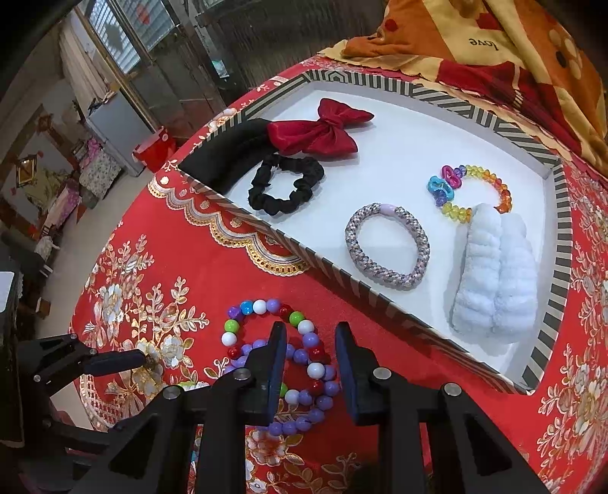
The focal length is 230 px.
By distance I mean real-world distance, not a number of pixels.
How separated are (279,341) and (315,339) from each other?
32 mm

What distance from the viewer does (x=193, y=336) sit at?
0.16m

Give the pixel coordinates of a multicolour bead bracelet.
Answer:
(262,319)

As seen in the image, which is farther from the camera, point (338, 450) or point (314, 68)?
point (314, 68)

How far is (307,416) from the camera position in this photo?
11.6cm

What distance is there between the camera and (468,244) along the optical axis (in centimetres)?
11.5

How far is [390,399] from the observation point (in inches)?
2.48

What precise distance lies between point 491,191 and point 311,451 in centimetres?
23.7

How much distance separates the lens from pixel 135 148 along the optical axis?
1.75 meters

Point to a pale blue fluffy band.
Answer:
(494,285)

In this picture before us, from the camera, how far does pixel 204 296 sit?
170mm

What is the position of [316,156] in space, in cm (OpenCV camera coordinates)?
(0.9, -10.3, 19.7)

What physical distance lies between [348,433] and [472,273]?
114 millimetres

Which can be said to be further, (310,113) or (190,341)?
(310,113)

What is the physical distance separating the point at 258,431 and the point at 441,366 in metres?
0.12

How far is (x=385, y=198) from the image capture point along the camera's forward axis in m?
0.17

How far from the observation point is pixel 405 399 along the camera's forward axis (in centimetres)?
6.2

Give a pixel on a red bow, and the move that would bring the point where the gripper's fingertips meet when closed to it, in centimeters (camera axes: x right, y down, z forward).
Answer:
(319, 131), offset (1.1, -16.0, 5.5)

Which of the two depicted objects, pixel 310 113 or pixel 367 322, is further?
pixel 310 113

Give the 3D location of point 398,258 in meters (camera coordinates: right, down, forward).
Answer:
(0.060, -0.007, 0.144)

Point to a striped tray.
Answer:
(559, 243)

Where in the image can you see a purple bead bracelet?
(315, 395)
